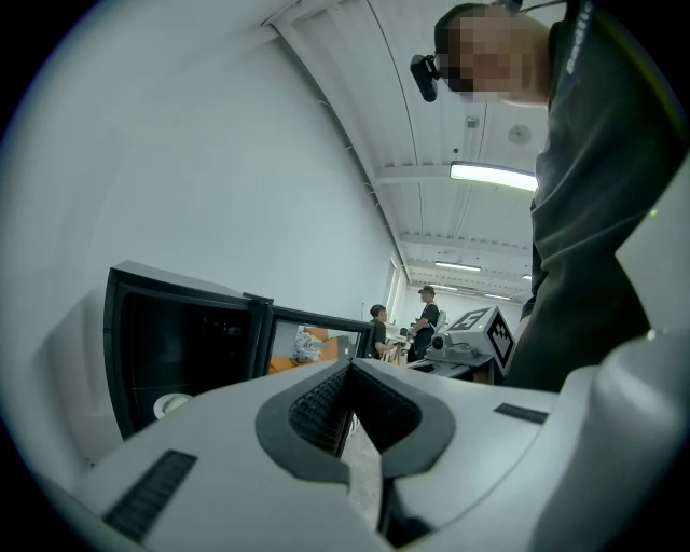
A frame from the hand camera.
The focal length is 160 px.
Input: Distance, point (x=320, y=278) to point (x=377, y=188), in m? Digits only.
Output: 1.578
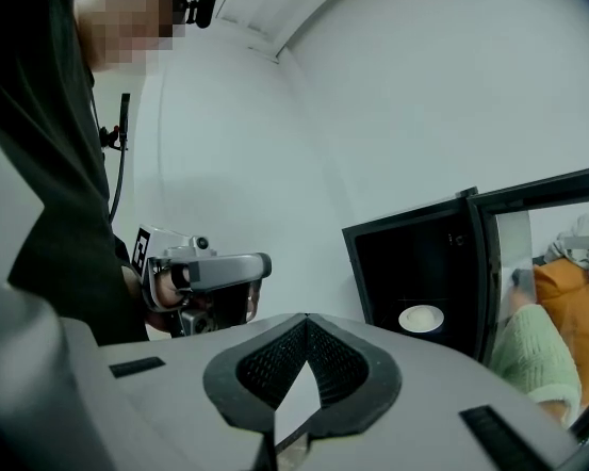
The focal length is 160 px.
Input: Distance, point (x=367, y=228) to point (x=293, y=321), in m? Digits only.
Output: 0.410
